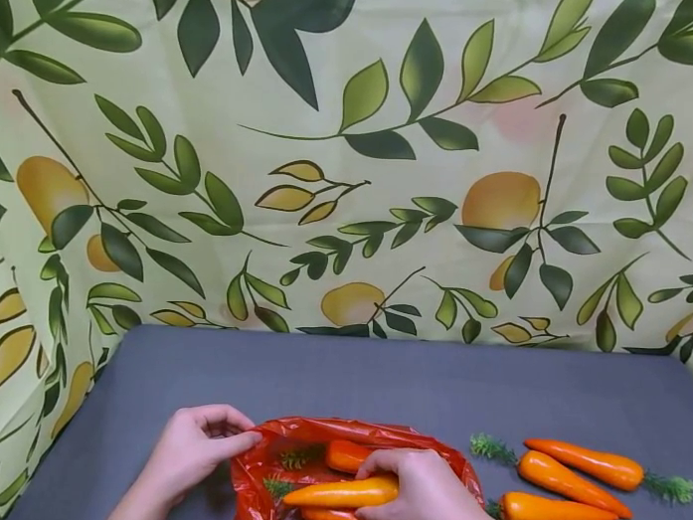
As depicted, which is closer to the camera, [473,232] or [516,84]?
[516,84]

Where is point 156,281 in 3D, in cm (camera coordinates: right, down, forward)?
(-31.6, 4.1, 77.3)

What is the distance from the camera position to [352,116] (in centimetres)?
55.2

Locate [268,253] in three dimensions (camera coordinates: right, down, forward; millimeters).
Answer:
(-117, -10, 704)

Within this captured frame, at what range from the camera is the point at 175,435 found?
1.642 ft

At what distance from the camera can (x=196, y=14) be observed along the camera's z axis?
47.8 centimetres

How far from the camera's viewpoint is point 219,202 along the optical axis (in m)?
0.632

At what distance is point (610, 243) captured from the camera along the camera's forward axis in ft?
2.229

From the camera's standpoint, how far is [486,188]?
608 mm

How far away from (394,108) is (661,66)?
284mm

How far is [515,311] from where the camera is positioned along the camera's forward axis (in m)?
0.775

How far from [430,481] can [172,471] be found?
27.5cm

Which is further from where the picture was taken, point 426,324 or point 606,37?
point 426,324

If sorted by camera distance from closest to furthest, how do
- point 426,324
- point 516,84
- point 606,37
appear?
point 606,37
point 516,84
point 426,324

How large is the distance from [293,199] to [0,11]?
358 mm

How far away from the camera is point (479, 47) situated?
492 millimetres

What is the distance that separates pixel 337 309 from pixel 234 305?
0.584 feet

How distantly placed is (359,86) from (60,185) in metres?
0.411

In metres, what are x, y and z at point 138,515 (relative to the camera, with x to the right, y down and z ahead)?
(-0.213, 0.290, 0.452)

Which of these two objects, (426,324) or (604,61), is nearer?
(604,61)

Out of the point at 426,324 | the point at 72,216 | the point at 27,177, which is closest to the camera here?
the point at 27,177

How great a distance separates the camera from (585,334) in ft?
2.702

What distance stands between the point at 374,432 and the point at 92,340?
42.5 centimetres
